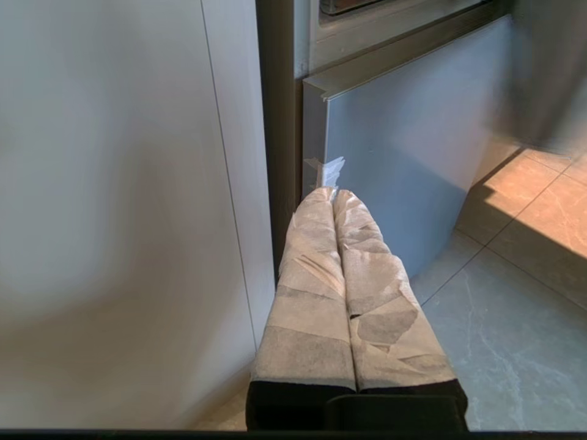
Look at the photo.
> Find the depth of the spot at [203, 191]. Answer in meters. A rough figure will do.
approximately 0.54 m
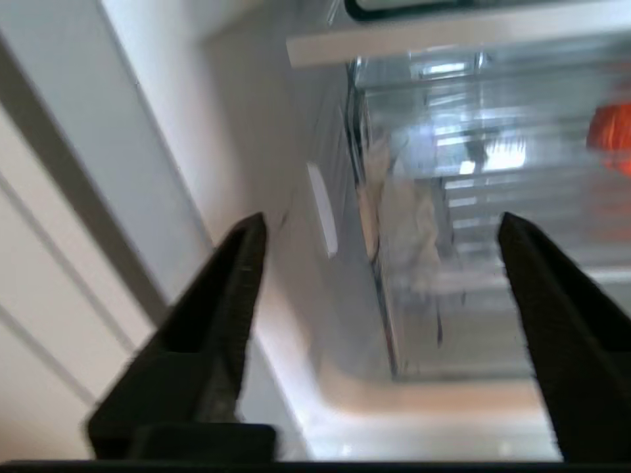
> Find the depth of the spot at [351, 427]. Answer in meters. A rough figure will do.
approximately 0.21 m
